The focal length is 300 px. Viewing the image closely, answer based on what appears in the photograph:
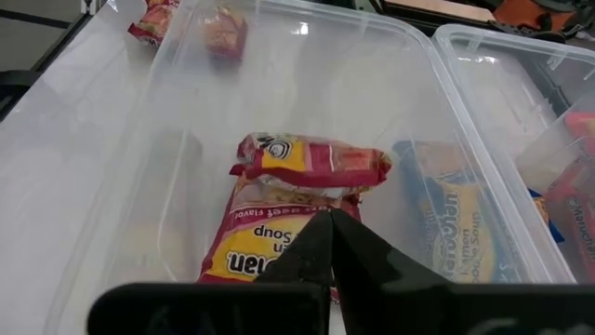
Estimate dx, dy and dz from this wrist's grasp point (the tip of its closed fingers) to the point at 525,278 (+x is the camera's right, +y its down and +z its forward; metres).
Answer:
(0.086, 0.028, 0.017)

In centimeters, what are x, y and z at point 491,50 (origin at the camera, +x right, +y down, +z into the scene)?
(17.2, -10.5, 26.6)

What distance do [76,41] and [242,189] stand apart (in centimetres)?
31.7

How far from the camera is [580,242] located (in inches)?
11.47

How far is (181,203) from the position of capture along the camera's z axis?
0.27 m

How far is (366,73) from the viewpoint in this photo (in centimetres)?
26.7

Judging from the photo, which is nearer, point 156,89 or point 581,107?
point 156,89

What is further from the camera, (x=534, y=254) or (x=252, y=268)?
(x=252, y=268)

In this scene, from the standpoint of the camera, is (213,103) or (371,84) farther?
(213,103)

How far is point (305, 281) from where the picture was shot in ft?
0.19

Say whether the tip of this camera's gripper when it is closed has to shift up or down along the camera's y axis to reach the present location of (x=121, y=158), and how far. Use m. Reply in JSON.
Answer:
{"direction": "up", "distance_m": 0.022}

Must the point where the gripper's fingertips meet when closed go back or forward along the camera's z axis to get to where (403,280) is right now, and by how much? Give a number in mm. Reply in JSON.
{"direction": "back", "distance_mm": 51}

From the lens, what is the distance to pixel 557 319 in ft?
0.12

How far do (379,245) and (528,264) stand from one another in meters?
0.10

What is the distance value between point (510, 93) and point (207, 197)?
12.43 inches

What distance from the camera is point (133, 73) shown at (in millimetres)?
360

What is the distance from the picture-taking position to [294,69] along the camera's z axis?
0.26 metres

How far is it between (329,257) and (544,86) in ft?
1.11

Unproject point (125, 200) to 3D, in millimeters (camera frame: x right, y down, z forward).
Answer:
(-70, 13, 120)

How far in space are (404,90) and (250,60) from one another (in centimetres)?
13.6

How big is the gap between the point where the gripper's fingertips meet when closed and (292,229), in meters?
0.12

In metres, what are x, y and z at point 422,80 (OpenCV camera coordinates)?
(0.094, -0.067, 0.229)

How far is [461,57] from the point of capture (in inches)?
10.51

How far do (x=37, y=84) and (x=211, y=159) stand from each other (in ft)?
0.69

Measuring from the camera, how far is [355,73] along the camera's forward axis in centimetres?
26.7

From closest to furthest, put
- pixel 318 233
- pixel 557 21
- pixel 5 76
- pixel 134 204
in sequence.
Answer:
1. pixel 318 233
2. pixel 134 204
3. pixel 5 76
4. pixel 557 21

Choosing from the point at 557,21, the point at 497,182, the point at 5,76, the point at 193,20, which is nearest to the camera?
the point at 497,182
